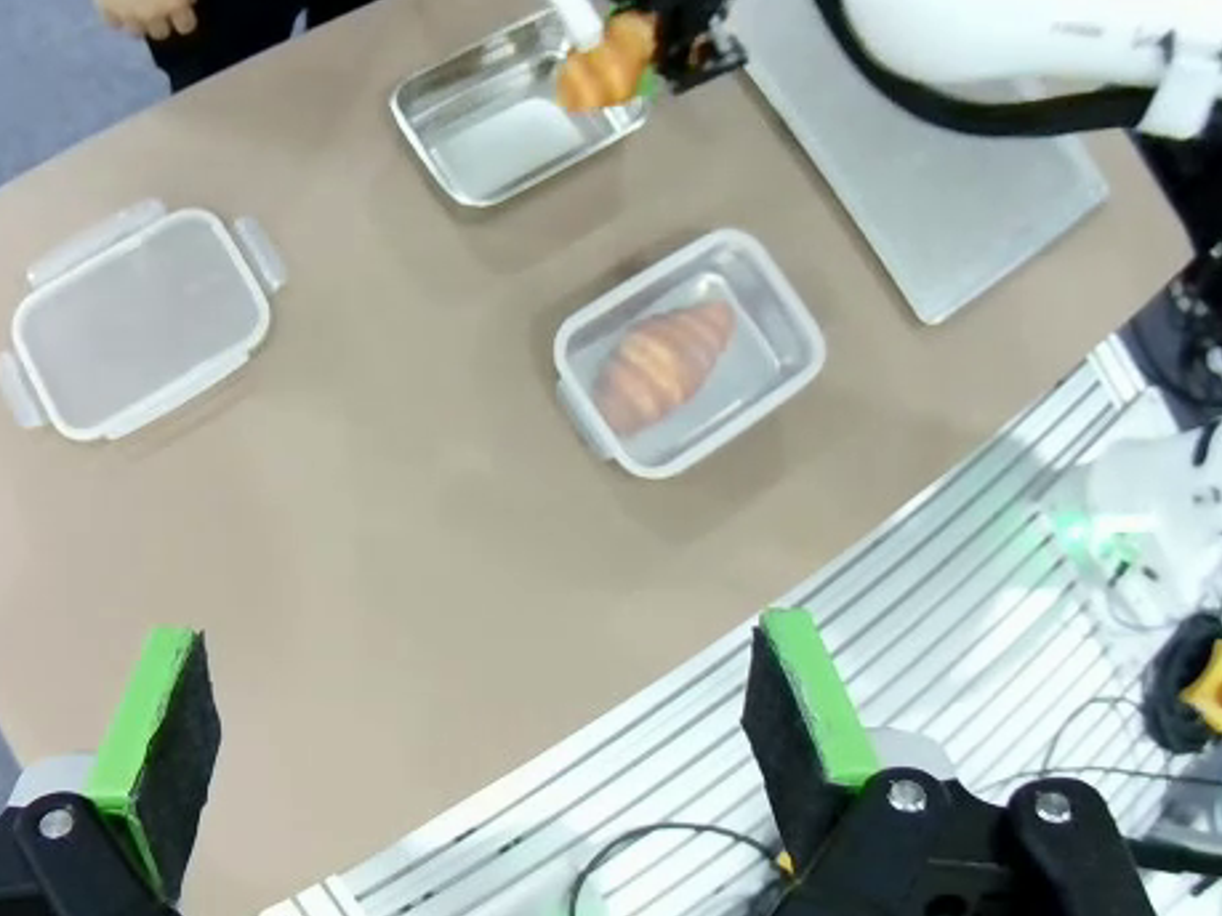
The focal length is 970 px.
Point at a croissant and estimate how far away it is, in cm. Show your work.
Position in the image: (661, 363)
Edges: (640, 326), (693, 396)
Span in pixels = √((693 − 640)² + (396 − 326)²) = 88 px
Actual span ≈ 6.5 cm
Distance = focal length × actual span ÷ span in pixels = 970 × 6.5 ÷ 88 = 71.6 cm
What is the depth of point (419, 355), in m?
0.725
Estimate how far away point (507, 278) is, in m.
0.747
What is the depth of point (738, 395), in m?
0.740
